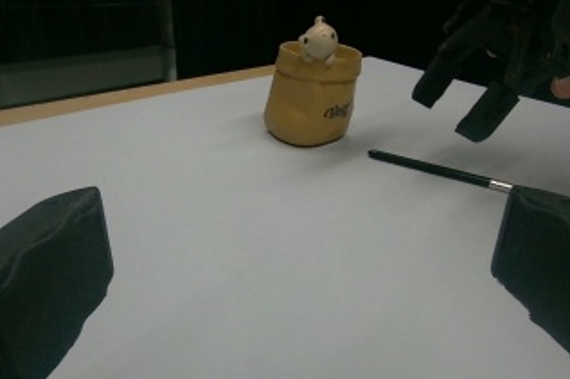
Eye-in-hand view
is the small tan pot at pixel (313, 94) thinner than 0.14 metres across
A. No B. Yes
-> B. Yes
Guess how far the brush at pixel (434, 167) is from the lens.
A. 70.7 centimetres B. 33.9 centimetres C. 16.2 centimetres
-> B. 33.9 centimetres
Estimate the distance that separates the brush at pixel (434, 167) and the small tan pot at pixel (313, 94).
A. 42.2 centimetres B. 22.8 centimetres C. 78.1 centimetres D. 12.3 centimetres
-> D. 12.3 centimetres
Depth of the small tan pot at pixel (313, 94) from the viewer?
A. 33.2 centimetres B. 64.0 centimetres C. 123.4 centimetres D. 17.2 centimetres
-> A. 33.2 centimetres
